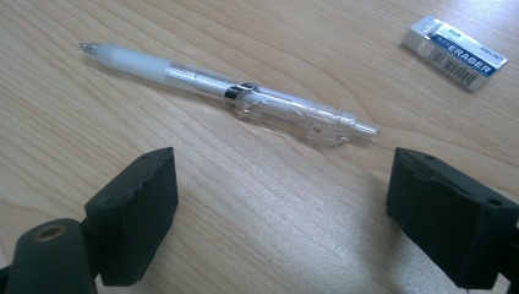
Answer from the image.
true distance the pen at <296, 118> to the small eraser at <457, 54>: 85 millimeters
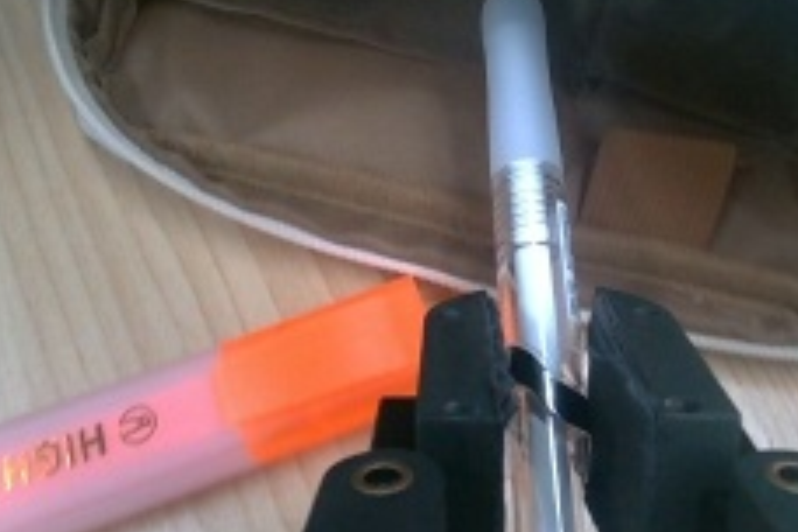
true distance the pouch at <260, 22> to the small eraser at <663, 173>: 97 millimeters
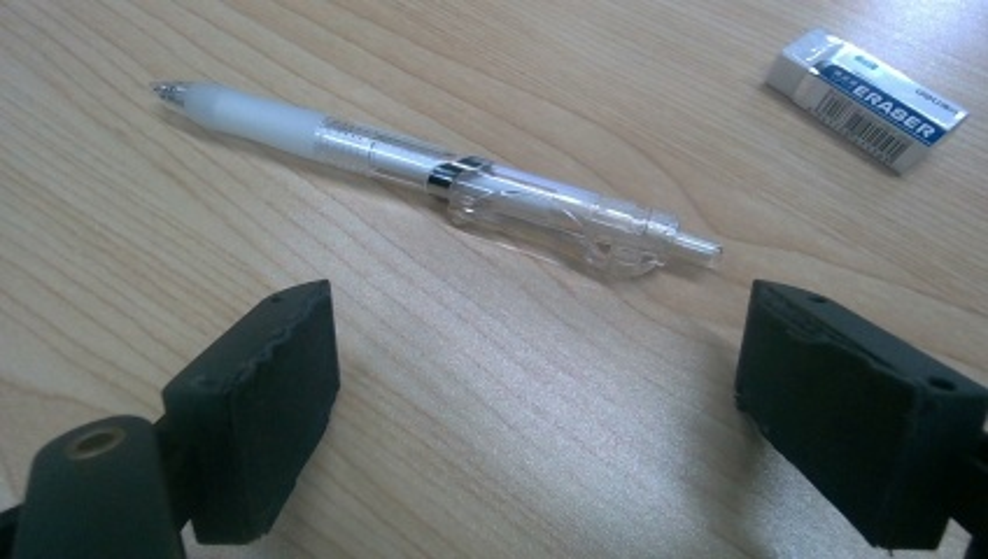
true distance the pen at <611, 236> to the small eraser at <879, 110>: 77 millimeters
